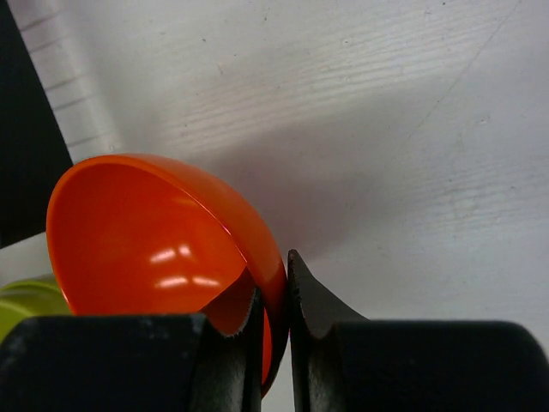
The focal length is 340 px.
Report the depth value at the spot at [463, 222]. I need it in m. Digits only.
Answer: 0.172
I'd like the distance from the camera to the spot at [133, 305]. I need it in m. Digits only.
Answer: 0.174
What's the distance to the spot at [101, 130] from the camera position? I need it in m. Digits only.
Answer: 0.208
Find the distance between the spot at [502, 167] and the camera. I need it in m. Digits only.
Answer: 0.160
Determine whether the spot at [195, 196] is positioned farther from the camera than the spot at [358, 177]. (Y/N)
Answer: N
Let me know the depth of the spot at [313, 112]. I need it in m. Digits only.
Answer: 0.174
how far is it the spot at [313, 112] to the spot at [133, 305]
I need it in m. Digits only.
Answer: 0.137
